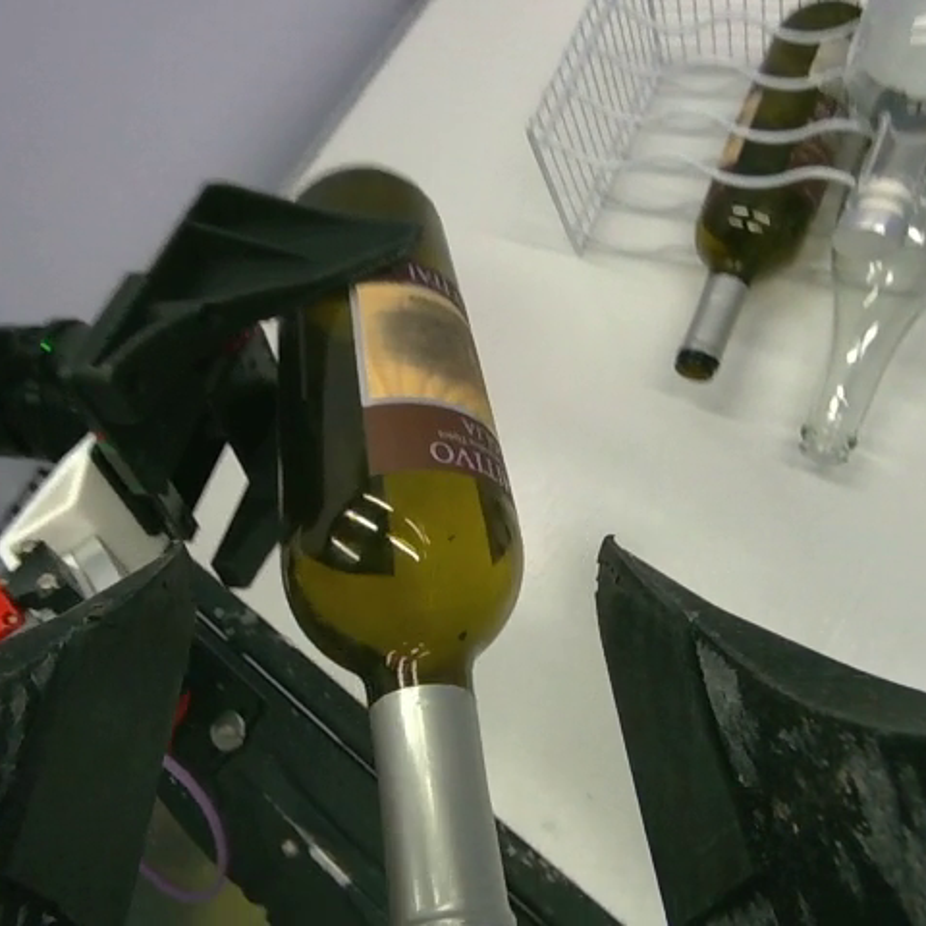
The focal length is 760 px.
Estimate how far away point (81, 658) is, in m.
0.10
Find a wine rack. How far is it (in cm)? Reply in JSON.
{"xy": [631, 126], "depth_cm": 65.3}
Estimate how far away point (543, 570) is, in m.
0.55
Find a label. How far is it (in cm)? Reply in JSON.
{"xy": [429, 419], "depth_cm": 22.2}
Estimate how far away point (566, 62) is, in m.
0.52
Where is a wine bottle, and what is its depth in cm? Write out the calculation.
Position in the image: (400, 516)
Opposite edges: (282, 549), (521, 544)
Size in pixels = √((521 - 282)² + (549 - 544)²) = 239 px
Actual size ≈ 6.9 cm
Distance = focal length × actual size / size in pixels = 760 × 6.9 / 239 = 21.9 cm
